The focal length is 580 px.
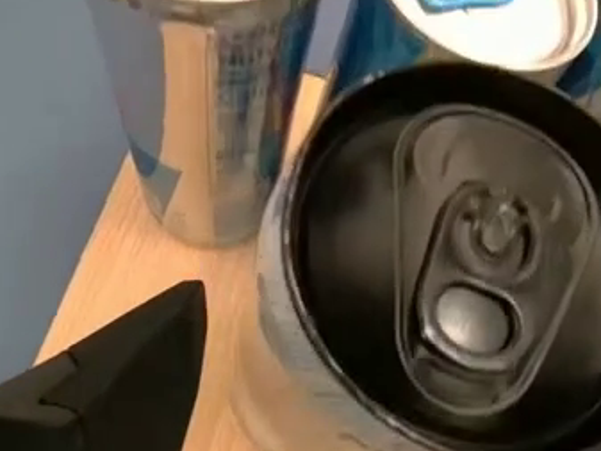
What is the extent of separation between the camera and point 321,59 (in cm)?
33.3

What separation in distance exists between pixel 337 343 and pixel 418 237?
18 mm

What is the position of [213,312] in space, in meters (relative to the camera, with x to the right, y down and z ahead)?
(-0.032, 0.033, 0.221)

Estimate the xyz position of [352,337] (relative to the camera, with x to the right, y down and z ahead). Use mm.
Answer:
(7, 15, 75)

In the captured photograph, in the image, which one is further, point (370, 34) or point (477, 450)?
point (370, 34)

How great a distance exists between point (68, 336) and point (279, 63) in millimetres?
131

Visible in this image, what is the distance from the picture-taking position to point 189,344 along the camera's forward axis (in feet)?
0.315

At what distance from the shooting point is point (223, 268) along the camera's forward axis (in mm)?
227

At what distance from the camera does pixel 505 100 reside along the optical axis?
0.088 m

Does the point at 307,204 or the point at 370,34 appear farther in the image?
the point at 370,34

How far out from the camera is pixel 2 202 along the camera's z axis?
0.901 feet

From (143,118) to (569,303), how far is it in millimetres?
111

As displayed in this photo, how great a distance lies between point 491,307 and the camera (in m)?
0.077

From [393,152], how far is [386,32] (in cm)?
4.9

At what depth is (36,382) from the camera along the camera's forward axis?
2.75 inches

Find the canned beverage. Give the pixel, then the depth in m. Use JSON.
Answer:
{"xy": [485, 245], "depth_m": 0.078}

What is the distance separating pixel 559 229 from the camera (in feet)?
0.266

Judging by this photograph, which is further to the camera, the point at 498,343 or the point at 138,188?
the point at 138,188
